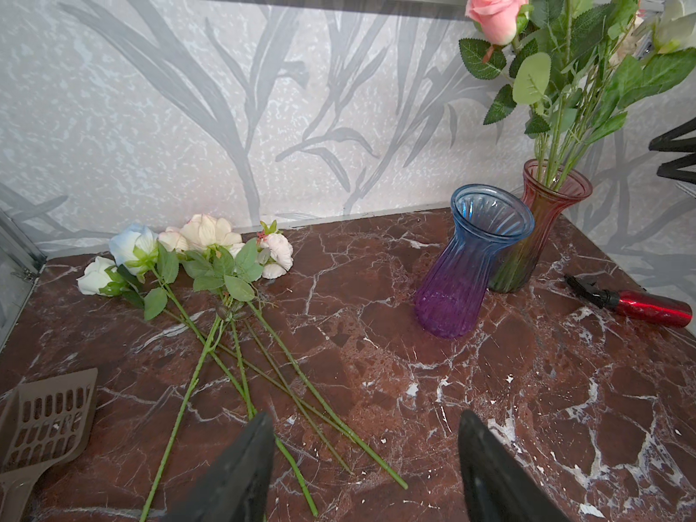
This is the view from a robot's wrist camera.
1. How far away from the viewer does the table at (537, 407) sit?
41.7 centimeters.
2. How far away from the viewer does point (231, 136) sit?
52.8 centimeters.
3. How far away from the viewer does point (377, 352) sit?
46.2 centimeters.
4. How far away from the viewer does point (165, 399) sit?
40.6 centimeters.
